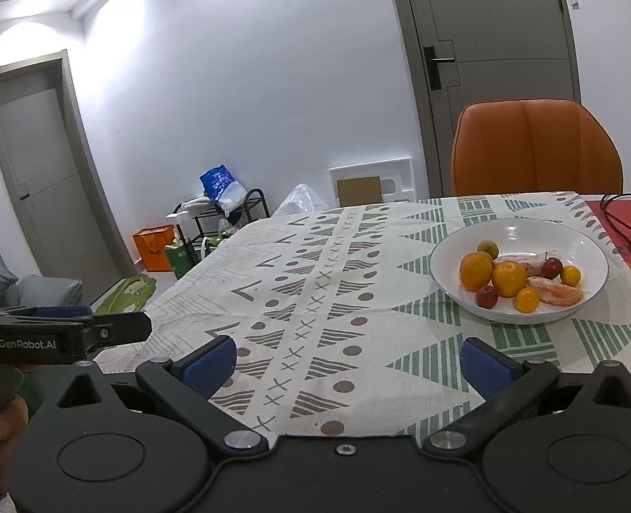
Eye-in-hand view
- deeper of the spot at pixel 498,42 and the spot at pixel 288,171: The spot at pixel 288,171
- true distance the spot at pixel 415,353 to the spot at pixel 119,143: 284.2 cm
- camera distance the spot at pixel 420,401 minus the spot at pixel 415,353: -5.1 cm
